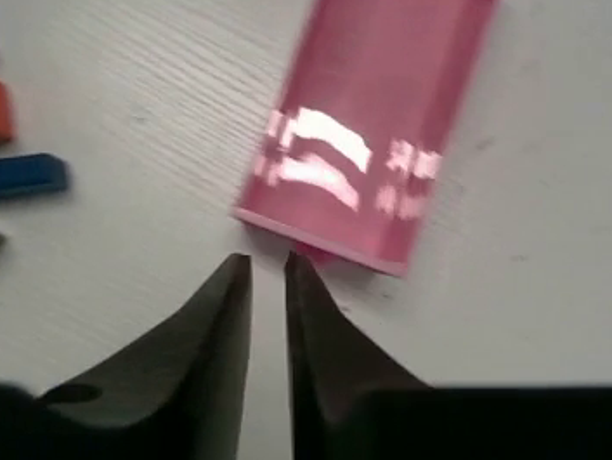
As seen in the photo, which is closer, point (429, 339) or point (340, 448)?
point (340, 448)

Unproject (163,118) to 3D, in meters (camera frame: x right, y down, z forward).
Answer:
(-0.073, -0.057, 0.344)

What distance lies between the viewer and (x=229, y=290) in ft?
0.393

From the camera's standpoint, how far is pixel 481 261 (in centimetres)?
34.8

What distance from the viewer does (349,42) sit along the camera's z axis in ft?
1.146

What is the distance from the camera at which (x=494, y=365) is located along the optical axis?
1.133 ft

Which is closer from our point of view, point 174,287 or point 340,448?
point 340,448

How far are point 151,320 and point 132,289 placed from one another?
0.060 ft

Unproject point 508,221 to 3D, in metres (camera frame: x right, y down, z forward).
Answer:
(0.104, -0.005, 0.350)

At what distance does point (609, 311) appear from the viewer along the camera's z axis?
1.147 feet

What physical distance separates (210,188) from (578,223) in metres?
0.190

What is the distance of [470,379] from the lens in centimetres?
34.4

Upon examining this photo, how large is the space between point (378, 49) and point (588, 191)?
0.131m

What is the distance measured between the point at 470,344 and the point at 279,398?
99mm

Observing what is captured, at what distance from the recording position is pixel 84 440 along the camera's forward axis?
43mm

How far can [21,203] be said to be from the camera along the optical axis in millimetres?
338

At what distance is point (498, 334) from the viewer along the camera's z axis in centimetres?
34.6

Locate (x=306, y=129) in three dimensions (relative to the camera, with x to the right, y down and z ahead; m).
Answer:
(0.000, -0.052, 0.347)

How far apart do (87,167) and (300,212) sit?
0.362 ft

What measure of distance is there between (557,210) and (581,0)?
11.4 cm
